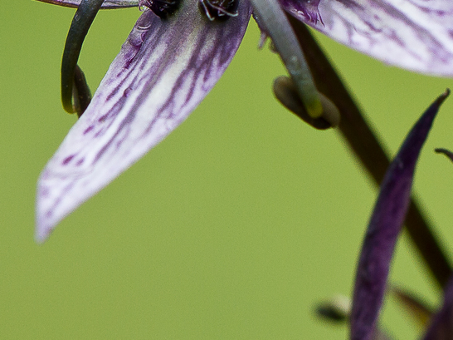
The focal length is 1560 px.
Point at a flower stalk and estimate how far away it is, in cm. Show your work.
Position in the image: (369, 149)
Endpoints: (289, 17), (447, 280)
Apparent span = sqrt((447 - 289)^2 + (280 - 17)^2) = 307 px
Actual span: about 1.0 cm
Depth = focal length * actual span / apparent span = 1560 * 1.0 / 307 = 5.1 cm
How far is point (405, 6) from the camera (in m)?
0.046
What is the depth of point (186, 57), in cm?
4.8
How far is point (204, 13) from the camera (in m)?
0.049
